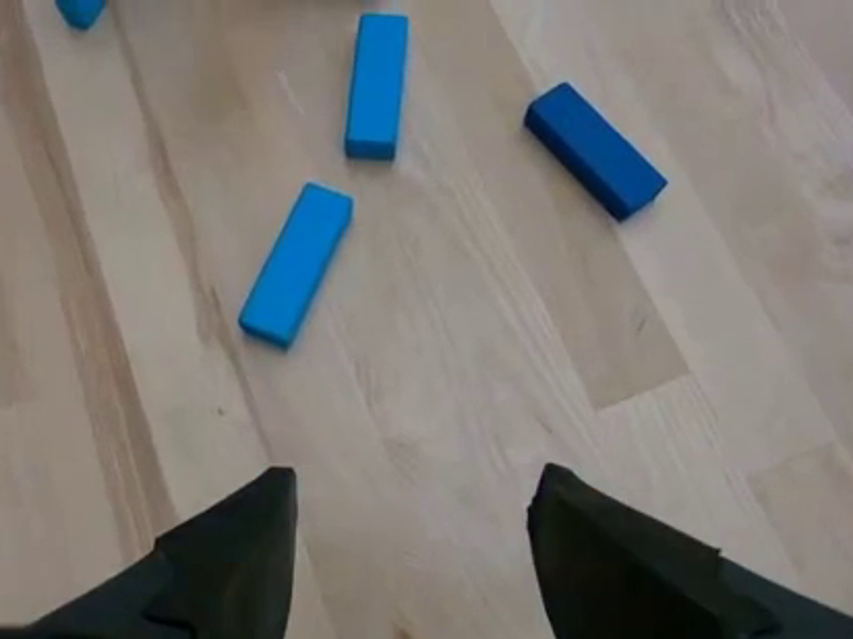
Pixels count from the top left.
Q: Which half of the frame is the better place to drop a tool that must not touch the long blue block at 568,125, left or right?
A. right B. left
A: B
Q: Looking from the camera, on which side of the long blue block at 568,125 would you fail to find the blue bar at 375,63, right or left?
A. left B. right
A: B
